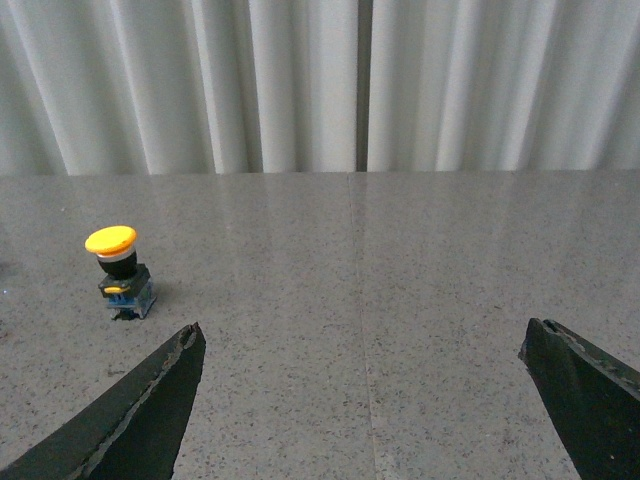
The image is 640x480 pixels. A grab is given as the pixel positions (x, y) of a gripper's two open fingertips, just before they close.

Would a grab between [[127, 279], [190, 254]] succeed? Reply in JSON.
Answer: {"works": false, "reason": "finger_hits_object"}

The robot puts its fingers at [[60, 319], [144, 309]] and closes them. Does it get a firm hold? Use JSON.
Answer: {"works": false, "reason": "misses"}

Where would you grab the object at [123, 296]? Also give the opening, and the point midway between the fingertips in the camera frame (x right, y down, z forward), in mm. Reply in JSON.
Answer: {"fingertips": [[81, 279], [156, 258]], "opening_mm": 59, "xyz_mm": [-167, 20, 331]}

